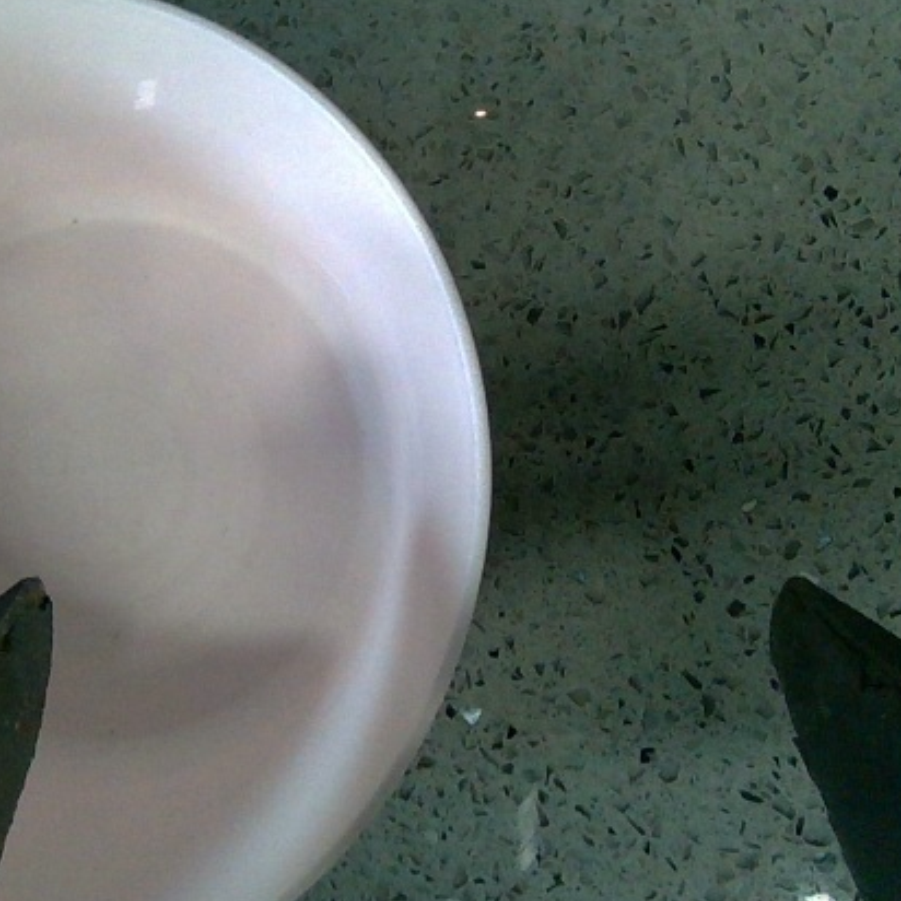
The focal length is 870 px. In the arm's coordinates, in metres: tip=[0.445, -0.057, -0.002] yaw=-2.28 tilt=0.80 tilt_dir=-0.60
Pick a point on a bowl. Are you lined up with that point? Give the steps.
Bowl: at (29, 283)
Going straight down, the gripper lands at: (407, 603)
Offset right in the picture ≈ -0.062 m
Offset up in the picture ≈ 0.052 m
Picture right, in the arm's axes = (cos(yaw), sin(yaw)) = (cos(-2.28), sin(-2.28)) = (-0.651, -0.759)
Picture up, in the arm's axes = (-sin(yaw), cos(yaw)) = (0.759, -0.651)
Move = offset right × picture right + offset up × picture up = -0.062 × (-0.651, -0.759) + 0.052 × (0.759, -0.651) = (0.080, 0.013) m
Target = tip + move = (0.445, -0.057) + (0.080, 0.013) = (0.525, -0.044) m
Distance to move = √(0.080² + 0.013²) = 0.081 m
Lined up (within 0.02 m)? 0.081 ≥ 0.02, so no
